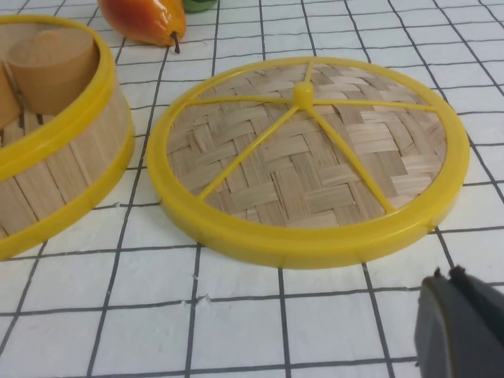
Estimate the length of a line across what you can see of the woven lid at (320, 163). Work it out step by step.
Physical span ~ 20.7 cm
Edge pixels: (146, 163), (468, 163)
Span in the image = 468 - 146 = 322 px
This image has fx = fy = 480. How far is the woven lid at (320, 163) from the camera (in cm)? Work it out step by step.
Depth = focal length * physical span / span in the image = 480 * 20.7 / 322 = 30.9 cm
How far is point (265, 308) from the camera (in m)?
0.248
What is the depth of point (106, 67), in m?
0.317
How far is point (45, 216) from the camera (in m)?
0.288
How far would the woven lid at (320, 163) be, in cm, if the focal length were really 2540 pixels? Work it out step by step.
Depth = focal length * physical span / span in the image = 2540 * 20.7 / 322 = 163.3 cm
